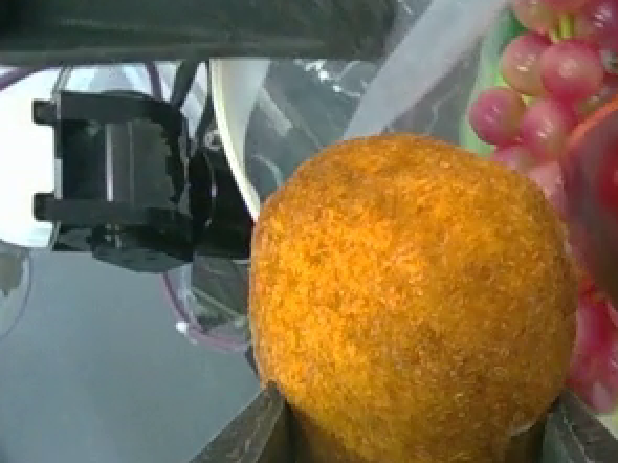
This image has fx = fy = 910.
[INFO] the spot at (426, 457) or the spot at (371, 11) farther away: The spot at (371, 11)
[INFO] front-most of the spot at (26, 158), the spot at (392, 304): The spot at (392, 304)
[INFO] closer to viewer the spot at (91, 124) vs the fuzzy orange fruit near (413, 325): The fuzzy orange fruit near (413, 325)
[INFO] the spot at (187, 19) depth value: 181 millimetres
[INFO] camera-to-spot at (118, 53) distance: 179 millimetres
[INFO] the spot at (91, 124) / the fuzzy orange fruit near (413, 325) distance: 376 millimetres
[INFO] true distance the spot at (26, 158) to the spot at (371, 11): 308 millimetres
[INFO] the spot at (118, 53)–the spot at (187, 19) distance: 15 millimetres
